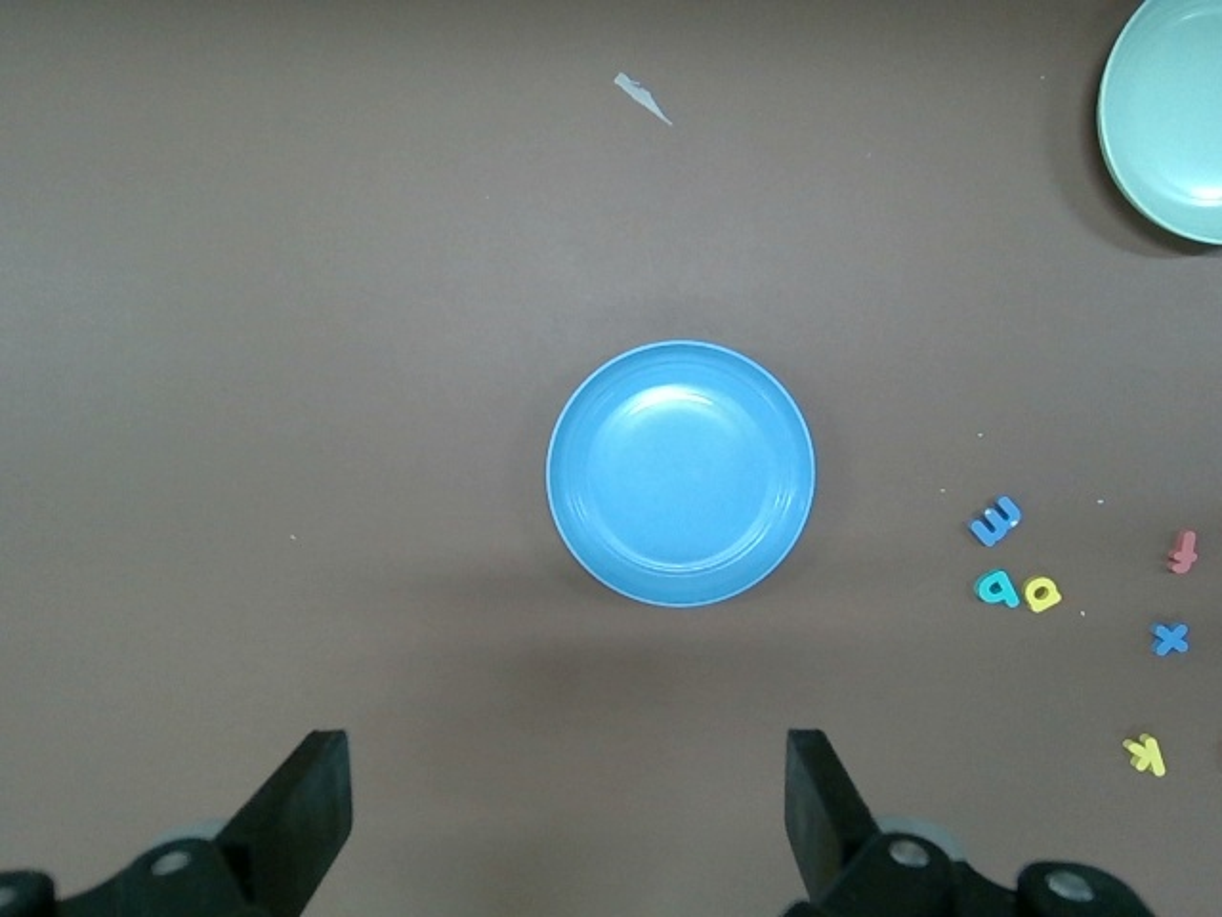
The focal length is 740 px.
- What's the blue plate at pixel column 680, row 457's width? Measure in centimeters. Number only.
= 19.6
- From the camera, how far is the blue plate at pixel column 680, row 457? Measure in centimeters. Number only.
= 56.1
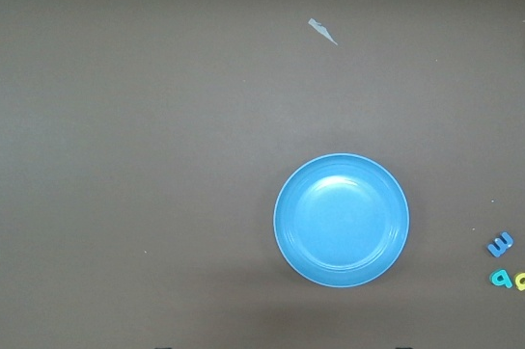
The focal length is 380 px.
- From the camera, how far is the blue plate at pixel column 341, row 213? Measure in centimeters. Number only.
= 56.2
